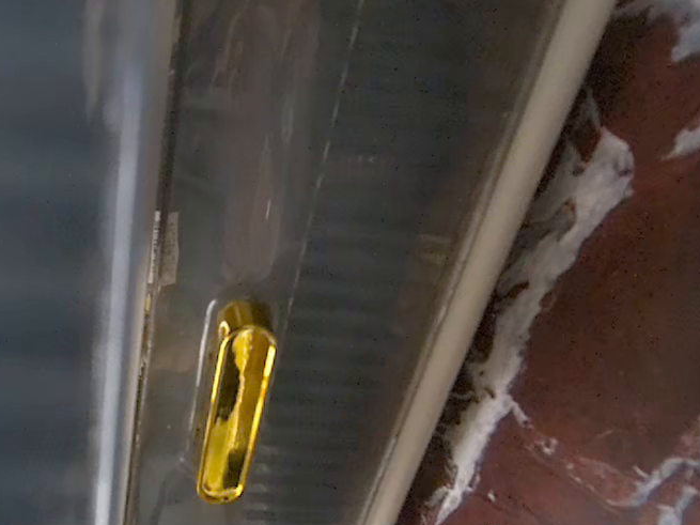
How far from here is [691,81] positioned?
15.6cm

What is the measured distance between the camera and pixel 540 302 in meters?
0.189

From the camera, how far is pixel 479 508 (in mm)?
205

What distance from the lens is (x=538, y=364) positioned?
0.189 meters

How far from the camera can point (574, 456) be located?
17.6cm
